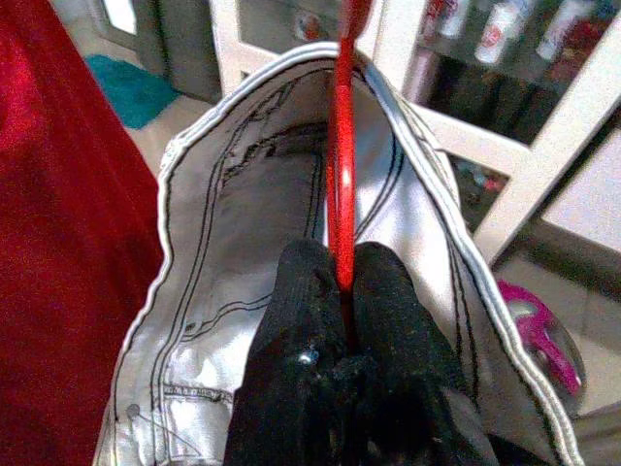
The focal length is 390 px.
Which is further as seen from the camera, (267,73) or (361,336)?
(267,73)

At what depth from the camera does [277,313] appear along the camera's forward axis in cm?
6.6

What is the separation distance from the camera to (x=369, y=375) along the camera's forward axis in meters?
0.062

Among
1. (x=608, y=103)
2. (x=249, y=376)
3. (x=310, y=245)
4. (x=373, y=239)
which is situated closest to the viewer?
(x=249, y=376)

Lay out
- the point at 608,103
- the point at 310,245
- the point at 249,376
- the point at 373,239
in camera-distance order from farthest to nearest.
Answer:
the point at 608,103
the point at 373,239
the point at 310,245
the point at 249,376

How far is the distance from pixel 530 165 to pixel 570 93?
133 millimetres

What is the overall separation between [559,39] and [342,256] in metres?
0.686

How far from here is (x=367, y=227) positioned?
4.68 inches

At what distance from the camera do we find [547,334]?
0.766 metres

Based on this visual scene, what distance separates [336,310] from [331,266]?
0.015 meters

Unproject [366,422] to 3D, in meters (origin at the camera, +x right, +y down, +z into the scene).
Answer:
(0.009, 0.031, 0.062)

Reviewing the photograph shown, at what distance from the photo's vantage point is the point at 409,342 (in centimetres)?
6.2

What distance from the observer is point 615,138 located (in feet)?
1.918

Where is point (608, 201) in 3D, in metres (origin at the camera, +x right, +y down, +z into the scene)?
(0.502, -0.046, 0.657)

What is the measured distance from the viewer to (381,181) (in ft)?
0.374

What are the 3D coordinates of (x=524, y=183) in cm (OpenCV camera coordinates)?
(38.2, -8.0, 69.8)

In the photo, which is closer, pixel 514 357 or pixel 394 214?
pixel 514 357

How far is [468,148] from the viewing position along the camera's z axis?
0.707 metres

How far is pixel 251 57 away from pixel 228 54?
56 mm

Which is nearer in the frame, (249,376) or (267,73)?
(249,376)

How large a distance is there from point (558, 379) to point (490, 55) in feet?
1.934

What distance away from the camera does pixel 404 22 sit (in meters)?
0.617

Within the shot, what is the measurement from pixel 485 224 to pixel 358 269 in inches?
31.16
